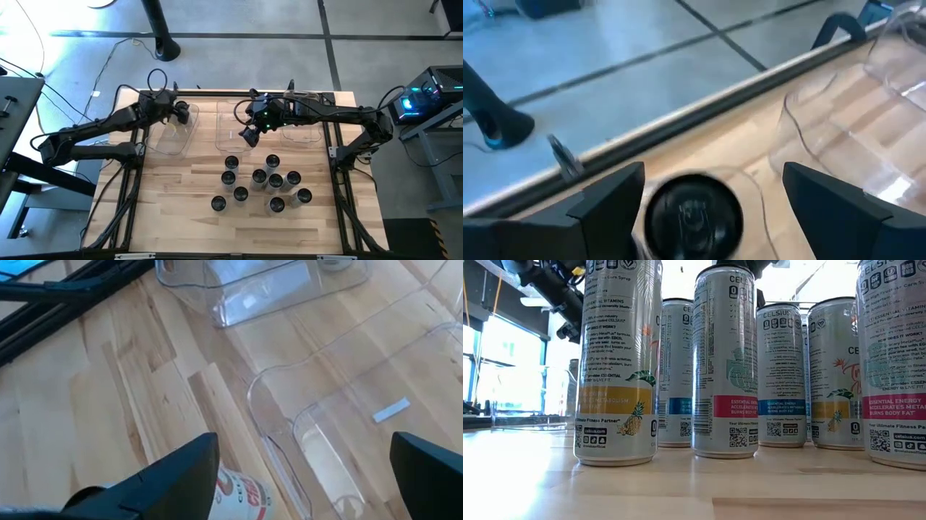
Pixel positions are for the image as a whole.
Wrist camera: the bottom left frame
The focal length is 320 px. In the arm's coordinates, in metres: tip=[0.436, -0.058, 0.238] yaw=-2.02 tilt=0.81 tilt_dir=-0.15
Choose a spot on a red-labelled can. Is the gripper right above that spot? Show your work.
Red-labelled can: pixel (241, 500)
Spot straight below the gripper: (359, 498)
Offset right in the picture ≈ -0.085 m
Offset up in the picture ≈ -0.006 m
Picture right, in the arm's axes = (cos(yaw), sin(yaw)) = (cos(-2.02), sin(-2.02)) = (-0.434, -0.901)
Picture up, in the arm's axes = (-sin(yaw), cos(yaw)) = (0.901, -0.434)
Move = offset right · picture right + offset up · picture up = -0.085 · (-0.434, -0.901) + (-0.006) · (0.901, -0.434) = (0.031, 0.079) m
Goal = tip + move = (0.436, -0.058) + (0.031, 0.079) = (0.467, 0.021) m
Length of the move = √(0.031² + 0.079²) = 0.085 m
Lined up (within 0.02 m)? 0.085 ≥ 0.02, so no
